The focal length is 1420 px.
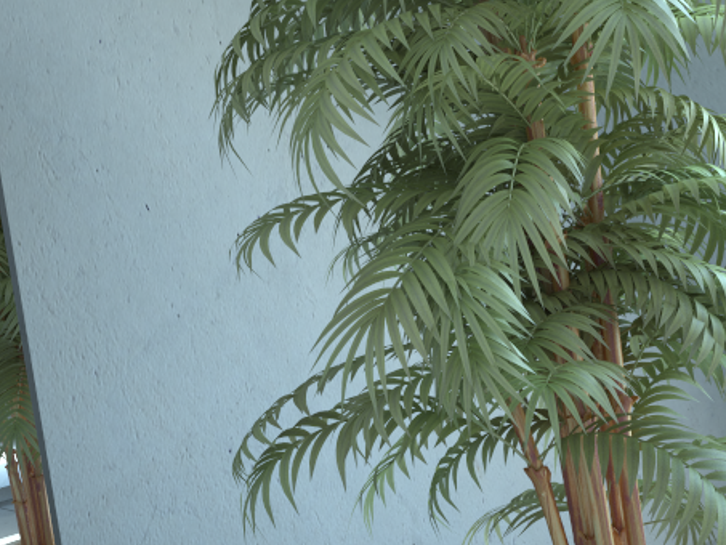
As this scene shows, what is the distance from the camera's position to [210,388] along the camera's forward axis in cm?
289

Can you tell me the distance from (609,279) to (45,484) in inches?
50.1

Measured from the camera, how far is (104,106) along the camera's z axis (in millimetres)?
2779

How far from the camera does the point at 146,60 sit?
284 centimetres

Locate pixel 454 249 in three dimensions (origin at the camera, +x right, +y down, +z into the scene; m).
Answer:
(0.11, -0.03, 1.73)

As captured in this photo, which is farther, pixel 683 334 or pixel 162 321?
pixel 162 321

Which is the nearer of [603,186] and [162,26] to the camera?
[603,186]

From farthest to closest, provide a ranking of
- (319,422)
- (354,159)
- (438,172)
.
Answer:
(354,159), (438,172), (319,422)

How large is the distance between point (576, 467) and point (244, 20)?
146cm

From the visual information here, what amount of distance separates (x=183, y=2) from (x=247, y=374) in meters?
0.77

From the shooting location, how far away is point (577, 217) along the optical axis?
6.82ft

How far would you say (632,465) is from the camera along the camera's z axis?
1.82 m

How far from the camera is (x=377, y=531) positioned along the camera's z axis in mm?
3109

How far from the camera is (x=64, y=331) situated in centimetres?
271

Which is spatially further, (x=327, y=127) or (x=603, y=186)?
(x=603, y=186)

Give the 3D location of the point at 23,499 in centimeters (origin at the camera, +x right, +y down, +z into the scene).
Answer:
(-63, 42, 267)

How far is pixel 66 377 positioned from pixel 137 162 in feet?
1.45

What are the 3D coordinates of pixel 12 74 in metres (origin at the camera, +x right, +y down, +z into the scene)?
(-0.66, -0.37, 2.67)

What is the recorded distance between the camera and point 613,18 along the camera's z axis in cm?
160

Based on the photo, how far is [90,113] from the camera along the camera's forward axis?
9.06ft

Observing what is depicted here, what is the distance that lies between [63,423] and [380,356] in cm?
126

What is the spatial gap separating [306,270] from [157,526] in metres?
0.61

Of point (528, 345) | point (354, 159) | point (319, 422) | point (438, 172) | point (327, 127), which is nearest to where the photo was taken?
point (327, 127)
